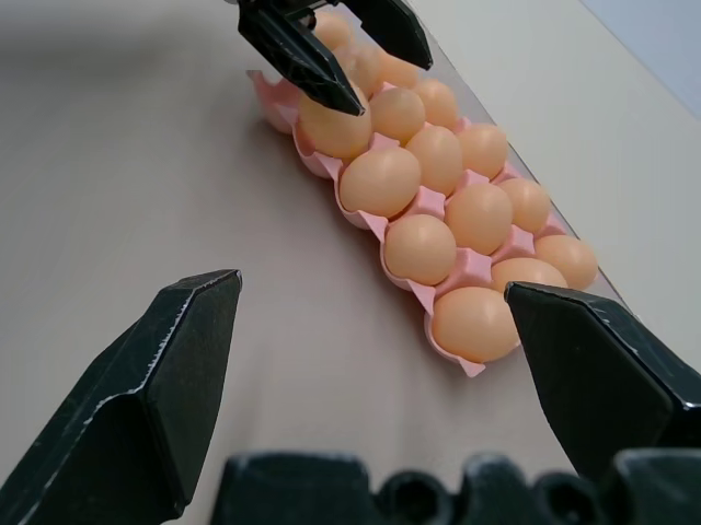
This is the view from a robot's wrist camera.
(1) checking depth order, point (377, 85) or point (645, 333) nearer the camera?
Solution: Point (645, 333).
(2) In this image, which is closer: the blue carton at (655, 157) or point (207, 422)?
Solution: Blue carton not found.
(3) Okay, point (264, 439) versus the carton at (272, 107): which one's closer to the camera?
Solution: Point (264, 439).
